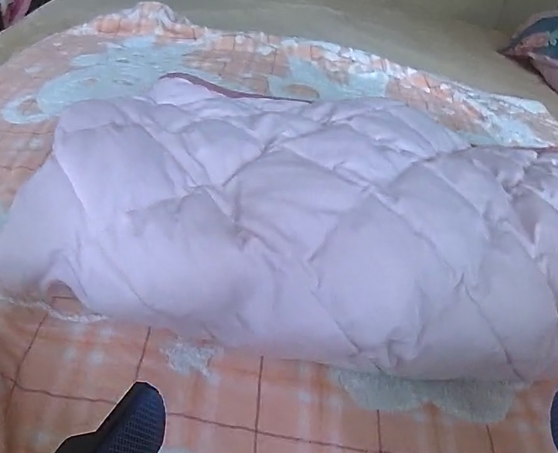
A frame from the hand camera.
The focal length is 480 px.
Along the camera's viewing axis, the surface at <463, 5> is 2.59m out.
Measured from the camera, the farther of the surface at <269, 298> and the surface at <281, 31> is the surface at <281, 31>.
Along the camera's viewing axis, the surface at <482, 11> is 2.61m out.
